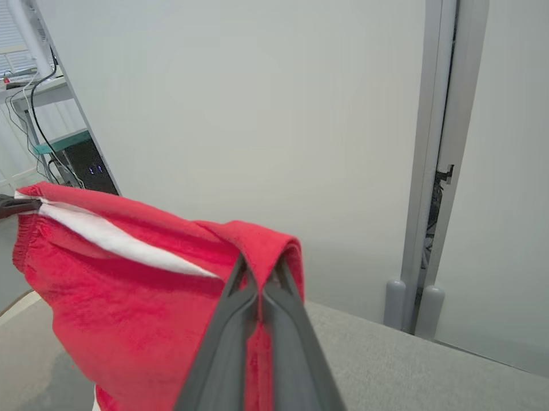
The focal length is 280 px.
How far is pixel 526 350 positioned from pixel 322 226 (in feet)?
1.521

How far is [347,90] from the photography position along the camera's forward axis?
500mm

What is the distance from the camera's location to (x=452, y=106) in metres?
0.446

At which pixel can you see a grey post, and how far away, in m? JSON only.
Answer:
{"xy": [429, 169], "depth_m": 0.493}

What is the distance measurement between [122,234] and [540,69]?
1.707 feet

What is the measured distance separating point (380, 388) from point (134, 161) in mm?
932

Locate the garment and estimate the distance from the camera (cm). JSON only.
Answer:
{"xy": [137, 297], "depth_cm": 20.5}

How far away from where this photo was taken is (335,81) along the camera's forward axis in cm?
50.4

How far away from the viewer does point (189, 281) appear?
18.3cm

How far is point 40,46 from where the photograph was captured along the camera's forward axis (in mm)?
998

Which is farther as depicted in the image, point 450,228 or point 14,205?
point 450,228

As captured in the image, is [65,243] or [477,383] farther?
[477,383]

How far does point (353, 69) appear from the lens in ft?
1.581

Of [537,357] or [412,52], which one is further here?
[537,357]

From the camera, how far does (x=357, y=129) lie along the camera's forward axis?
0.520m

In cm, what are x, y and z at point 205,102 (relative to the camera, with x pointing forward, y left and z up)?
(66.6, 16.1, 23.9)

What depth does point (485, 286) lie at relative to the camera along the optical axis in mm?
530

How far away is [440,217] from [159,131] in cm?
71.8

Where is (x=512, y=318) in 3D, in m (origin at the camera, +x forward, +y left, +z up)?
(0.528, -0.446, -0.212)
